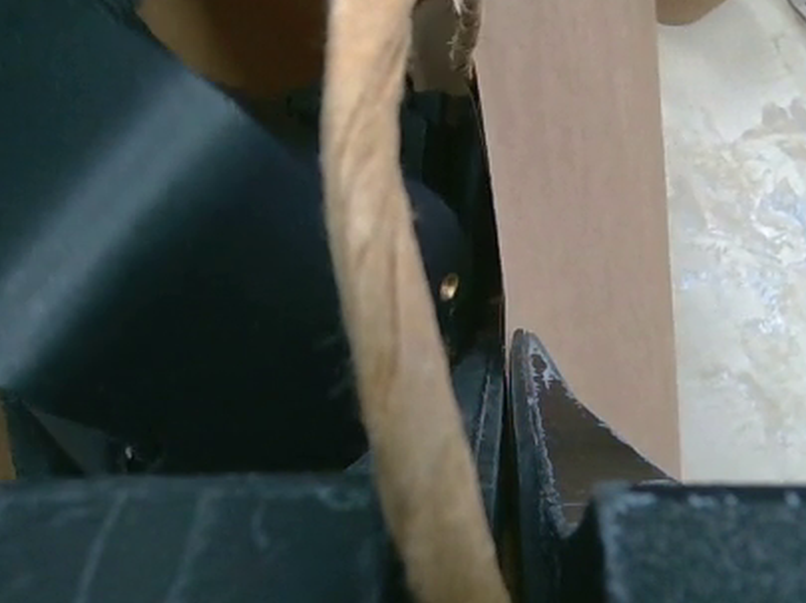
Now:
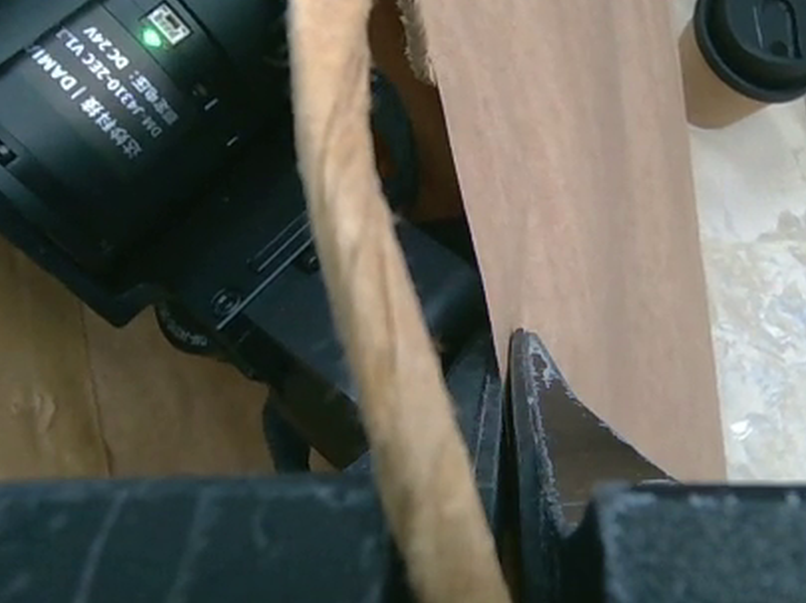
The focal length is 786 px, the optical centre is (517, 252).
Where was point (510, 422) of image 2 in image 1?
on the gripper
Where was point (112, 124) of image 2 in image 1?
moved
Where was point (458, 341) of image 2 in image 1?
moved
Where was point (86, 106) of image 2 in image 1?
moved
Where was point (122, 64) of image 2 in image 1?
moved
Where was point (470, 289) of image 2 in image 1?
moved
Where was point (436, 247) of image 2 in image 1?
moved
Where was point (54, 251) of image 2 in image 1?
moved
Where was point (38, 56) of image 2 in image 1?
moved
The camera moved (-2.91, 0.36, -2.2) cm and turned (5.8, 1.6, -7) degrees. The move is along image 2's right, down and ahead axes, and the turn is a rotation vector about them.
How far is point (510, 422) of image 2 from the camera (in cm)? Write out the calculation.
In image 1: it moves with the camera, so can't triangulate
Depth by eye ≈ 10.1 cm
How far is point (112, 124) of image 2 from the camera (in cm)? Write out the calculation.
In image 1: it moved, so can't triangulate
Depth by eye ≈ 15.3 cm
